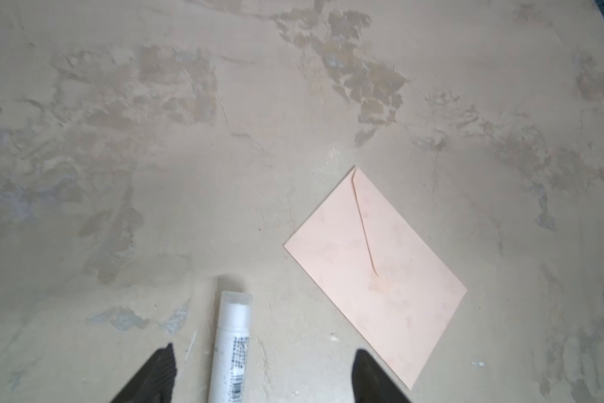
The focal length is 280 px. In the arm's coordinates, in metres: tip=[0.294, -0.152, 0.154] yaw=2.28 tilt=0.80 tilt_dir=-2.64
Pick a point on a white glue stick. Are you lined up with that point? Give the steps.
White glue stick: pixel (225, 397)
Spot straight below the gripper: (223, 331)
Offset right in the picture ≈ 0.004 m
Offset up in the picture ≈ -0.042 m
Picture right, in the arm's axes = (cos(yaw), sin(yaw)) = (cos(2.28), sin(2.28)) = (-0.651, 0.759)
Picture up, in the arm's axes = (-sin(yaw), cos(yaw)) = (-0.759, -0.651)
Move = offset right · picture right + offset up · picture up = 0.004 · (-0.651, 0.759) + (-0.042) · (-0.759, -0.651) = (0.029, 0.030) m
Goal = tip + move = (0.294, -0.152) + (0.029, 0.030) = (0.323, -0.122) m
Distance to move = √(0.029² + 0.030²) = 0.042 m
Lined up (within 0.02 m)? 0.042 ≥ 0.02, so no
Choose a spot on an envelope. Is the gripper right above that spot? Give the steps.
Envelope: pixel (370, 263)
Spot straight below the gripper: (223, 331)
Offset right in the picture ≈ 0.139 m
Offset up in the picture ≈ 0.052 m
Picture right, in the arm's axes = (cos(yaw), sin(yaw)) = (cos(2.28), sin(2.28)) = (-0.651, 0.759)
Picture up, in the arm's axes = (-sin(yaw), cos(yaw)) = (-0.759, -0.651)
Move = offset right · picture right + offset up · picture up = 0.139 · (-0.651, 0.759) + 0.052 · (-0.759, -0.651) = (-0.130, 0.072) m
Goal = tip + move = (0.294, -0.152) + (-0.130, 0.072) = (0.164, -0.080) m
Distance to move = √((-0.130)² + 0.072²) = 0.149 m
Lined up (within 0.02 m)? 0.149 ≥ 0.02, so no
